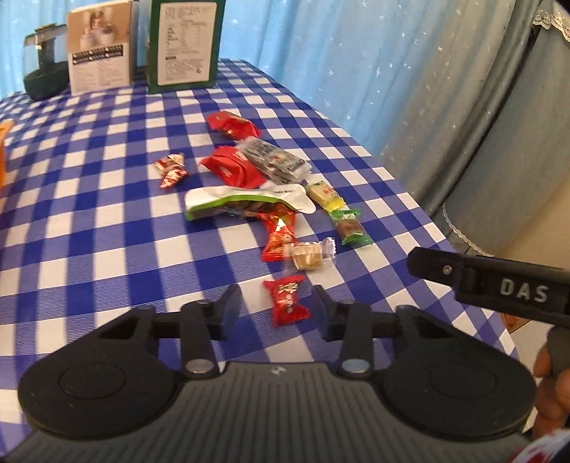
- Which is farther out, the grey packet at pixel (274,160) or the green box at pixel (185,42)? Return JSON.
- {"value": "green box"}
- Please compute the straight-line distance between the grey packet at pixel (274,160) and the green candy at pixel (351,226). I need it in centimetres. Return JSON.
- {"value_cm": 10.7}
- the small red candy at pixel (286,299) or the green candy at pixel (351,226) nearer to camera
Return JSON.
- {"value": "small red candy"}
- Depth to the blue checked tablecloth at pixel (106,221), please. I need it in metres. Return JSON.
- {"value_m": 0.207}
